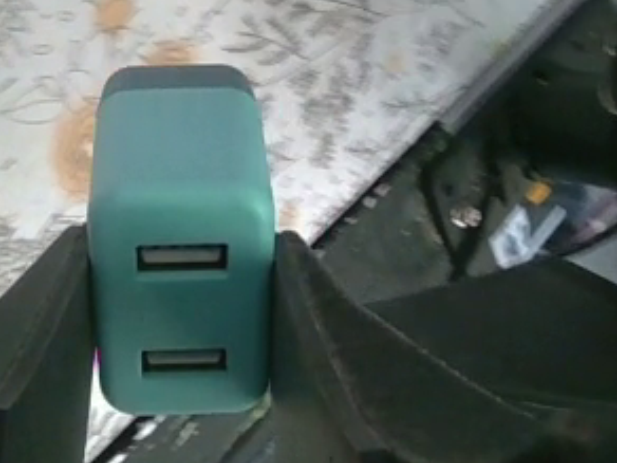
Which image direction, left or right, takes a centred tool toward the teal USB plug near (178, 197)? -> left
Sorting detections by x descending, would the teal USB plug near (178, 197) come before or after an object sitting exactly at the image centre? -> after
